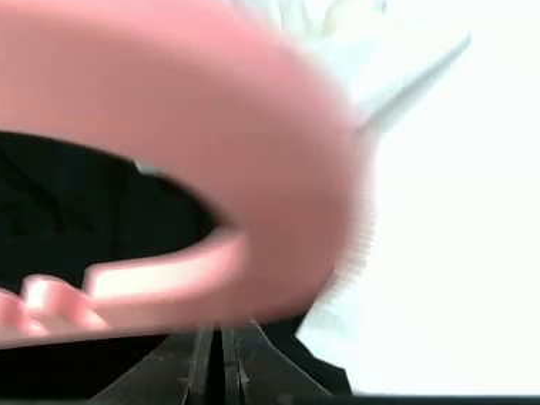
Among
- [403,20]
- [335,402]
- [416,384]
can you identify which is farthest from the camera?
[403,20]

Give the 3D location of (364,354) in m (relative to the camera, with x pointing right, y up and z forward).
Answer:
(0.050, -0.081, 0.300)

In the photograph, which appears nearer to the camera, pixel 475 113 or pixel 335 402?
pixel 335 402

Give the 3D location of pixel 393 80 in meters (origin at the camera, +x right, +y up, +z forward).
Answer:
(0.069, 0.068, 0.326)

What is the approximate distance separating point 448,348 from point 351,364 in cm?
5.0

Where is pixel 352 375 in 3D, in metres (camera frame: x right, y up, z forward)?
(0.043, -0.091, 0.297)

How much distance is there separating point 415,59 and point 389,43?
0.021 meters

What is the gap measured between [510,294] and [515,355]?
0.031 metres

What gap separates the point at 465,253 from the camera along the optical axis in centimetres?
30.9

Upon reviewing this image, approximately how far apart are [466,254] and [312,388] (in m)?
0.243

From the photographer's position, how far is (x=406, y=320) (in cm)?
30.2

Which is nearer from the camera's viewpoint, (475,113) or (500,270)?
(500,270)

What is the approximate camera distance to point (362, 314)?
0.307 m

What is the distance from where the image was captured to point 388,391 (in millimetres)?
290

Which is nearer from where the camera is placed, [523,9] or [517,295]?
[517,295]

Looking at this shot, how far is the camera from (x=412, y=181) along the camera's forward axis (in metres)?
0.329

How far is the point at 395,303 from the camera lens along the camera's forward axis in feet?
1.004

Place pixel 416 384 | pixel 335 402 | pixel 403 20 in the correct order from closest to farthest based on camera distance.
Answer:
pixel 335 402, pixel 416 384, pixel 403 20

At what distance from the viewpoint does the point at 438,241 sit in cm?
31.4

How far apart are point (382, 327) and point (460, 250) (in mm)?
59

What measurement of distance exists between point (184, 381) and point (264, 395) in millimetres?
14

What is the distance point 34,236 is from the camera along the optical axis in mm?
318

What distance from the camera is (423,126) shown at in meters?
0.340
